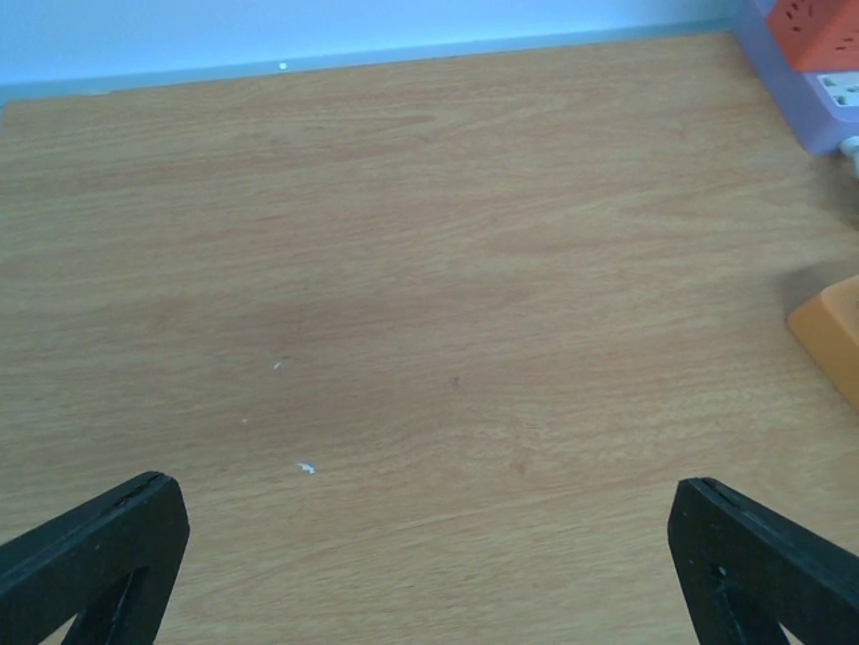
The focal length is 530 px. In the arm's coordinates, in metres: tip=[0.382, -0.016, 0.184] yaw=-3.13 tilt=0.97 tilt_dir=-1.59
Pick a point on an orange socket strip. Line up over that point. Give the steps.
Orange socket strip: at (824, 323)
Where the gripper would land: (414, 573)
Gap right in the image: about 0.225 m
Gap up in the image: about 0.127 m
Image right, in the arm's axes = (cos(yaw), sin(yaw)) = (cos(-3.13), sin(-3.13)) = (-1.000, -0.012)
Image up, in the arm's axes = (-sin(yaw), cos(yaw)) = (0.012, -1.000)
Move = gap right * image right + gap up * image up = 0.225 * (-1.000, -0.012) + 0.127 * (0.012, -1.000) = (-0.223, -0.130) m
New position = tip + move = (0.382, -0.016) + (-0.223, -0.130) = (0.159, -0.146) m
Length of the move = sqrt((-0.223)^2 + (-0.130)^2) = 0.258 m
Lined up already (within 0.02 m)? 0.258 >= 0.02, so no
